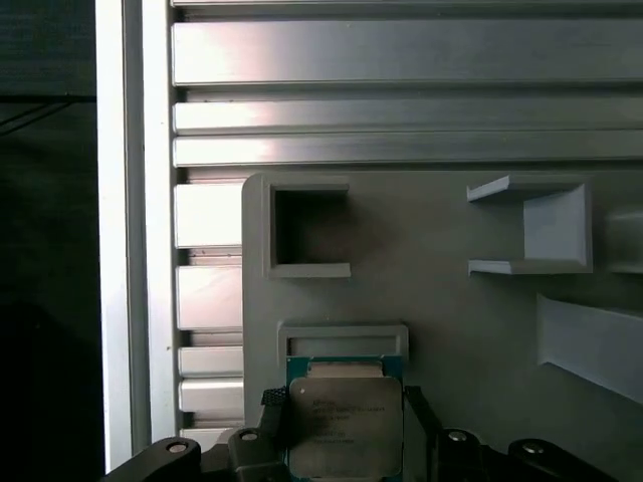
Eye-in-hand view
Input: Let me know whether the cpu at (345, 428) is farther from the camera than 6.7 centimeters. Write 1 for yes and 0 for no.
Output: 1
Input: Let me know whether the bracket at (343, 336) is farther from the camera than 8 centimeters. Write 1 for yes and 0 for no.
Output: 1
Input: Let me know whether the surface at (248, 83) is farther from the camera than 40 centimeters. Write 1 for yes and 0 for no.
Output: 0
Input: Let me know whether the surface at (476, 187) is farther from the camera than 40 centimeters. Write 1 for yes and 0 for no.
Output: 0
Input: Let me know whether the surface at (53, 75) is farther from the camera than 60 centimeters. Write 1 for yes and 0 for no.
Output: 1
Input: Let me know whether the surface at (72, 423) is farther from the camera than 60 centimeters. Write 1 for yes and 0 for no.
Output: 1
